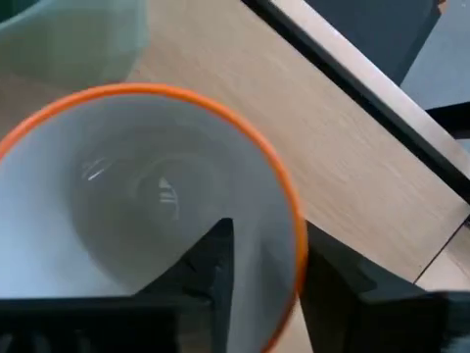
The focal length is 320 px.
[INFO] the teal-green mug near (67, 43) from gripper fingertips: 9.0cm
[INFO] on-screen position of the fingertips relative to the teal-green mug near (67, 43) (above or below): below
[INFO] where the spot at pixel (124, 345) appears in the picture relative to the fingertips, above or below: below
